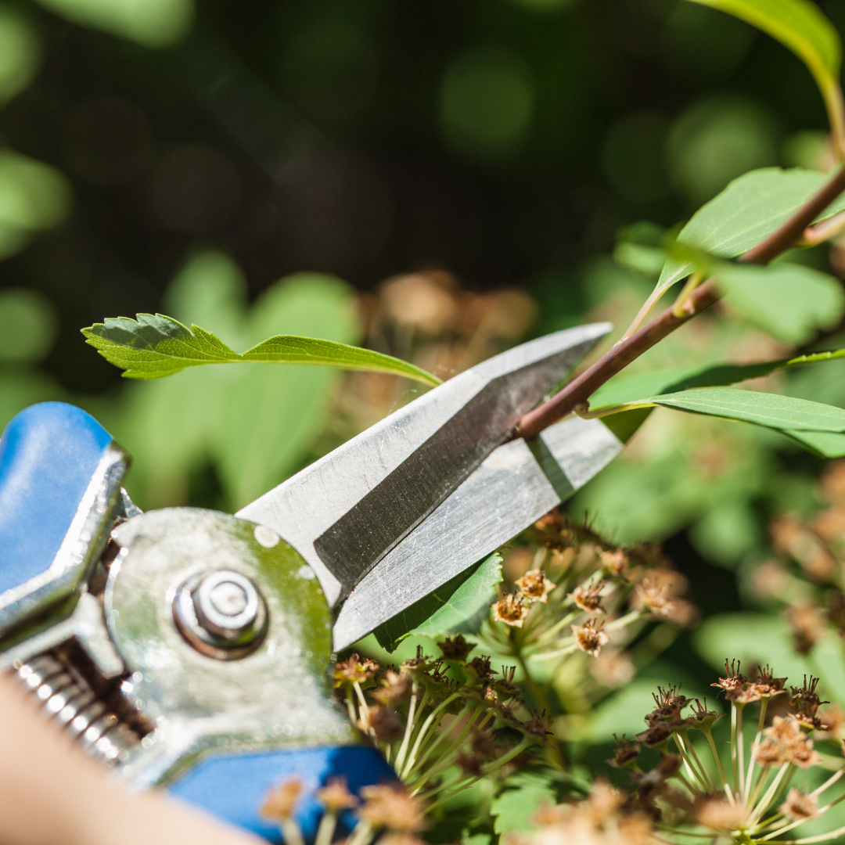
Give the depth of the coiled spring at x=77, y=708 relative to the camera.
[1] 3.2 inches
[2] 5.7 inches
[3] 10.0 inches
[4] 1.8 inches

2

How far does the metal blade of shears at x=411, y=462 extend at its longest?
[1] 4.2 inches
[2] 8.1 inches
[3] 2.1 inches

3

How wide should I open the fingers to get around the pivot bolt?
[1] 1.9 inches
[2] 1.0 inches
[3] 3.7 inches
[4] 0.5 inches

4

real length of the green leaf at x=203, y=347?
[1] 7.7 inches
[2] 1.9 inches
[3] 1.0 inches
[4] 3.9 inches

2

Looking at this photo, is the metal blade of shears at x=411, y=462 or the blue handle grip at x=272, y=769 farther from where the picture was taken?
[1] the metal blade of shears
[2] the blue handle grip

1

